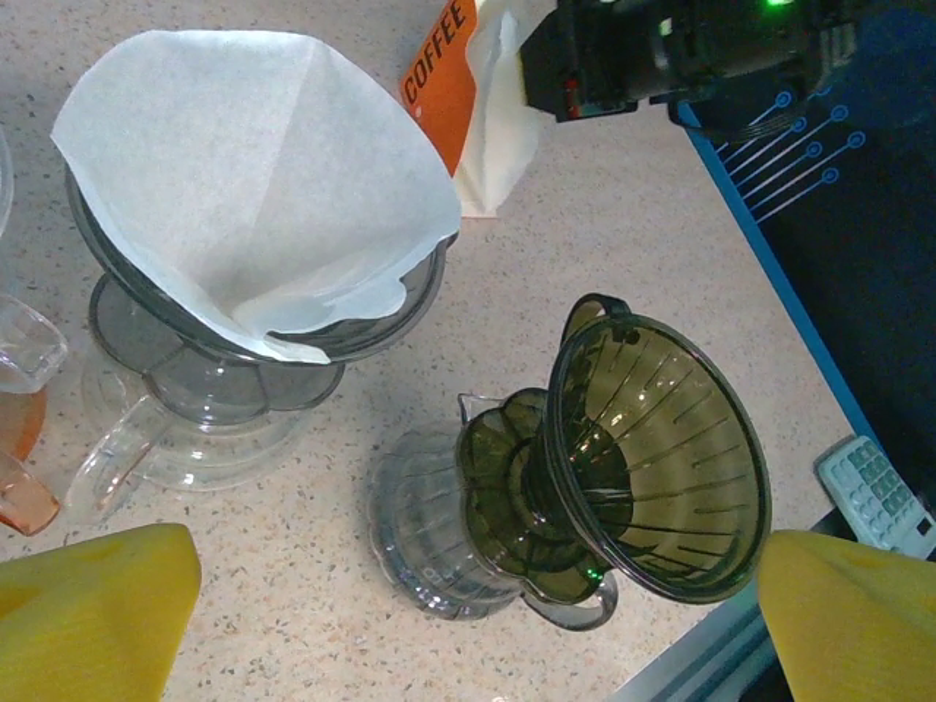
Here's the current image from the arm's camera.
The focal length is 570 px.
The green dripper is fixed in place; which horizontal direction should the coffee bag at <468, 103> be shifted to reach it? Right.
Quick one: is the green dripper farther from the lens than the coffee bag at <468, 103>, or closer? Closer.
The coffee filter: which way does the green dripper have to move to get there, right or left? Left.
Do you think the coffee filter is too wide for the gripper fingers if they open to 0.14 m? No.
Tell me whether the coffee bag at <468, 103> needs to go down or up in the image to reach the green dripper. Down.
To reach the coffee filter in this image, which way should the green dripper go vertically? Up.
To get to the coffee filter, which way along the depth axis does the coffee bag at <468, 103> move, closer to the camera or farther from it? Closer.
